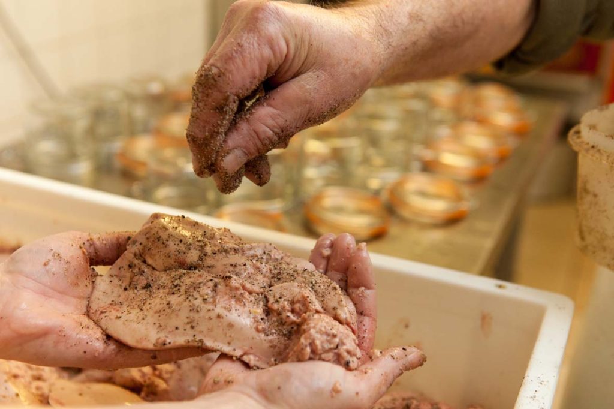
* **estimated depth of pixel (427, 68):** 93.3 centimeters
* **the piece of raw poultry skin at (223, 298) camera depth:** 74.0 centimeters
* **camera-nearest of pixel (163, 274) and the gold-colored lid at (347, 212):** Pixel (163, 274)
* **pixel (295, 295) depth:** 74.1 centimeters
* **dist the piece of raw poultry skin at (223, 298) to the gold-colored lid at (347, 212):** 38.3 centimeters
